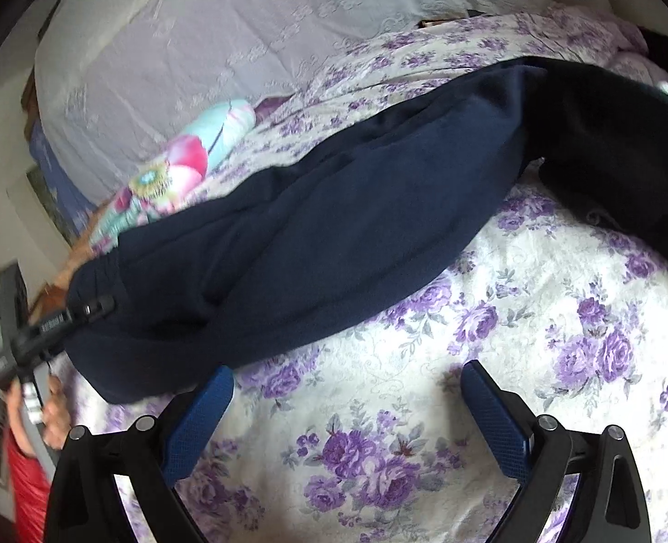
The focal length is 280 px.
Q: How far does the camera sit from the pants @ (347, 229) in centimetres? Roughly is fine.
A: 13 cm
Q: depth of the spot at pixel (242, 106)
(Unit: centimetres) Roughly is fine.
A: 62 cm
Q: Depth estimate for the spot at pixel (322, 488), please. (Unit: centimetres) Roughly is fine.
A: 9 cm
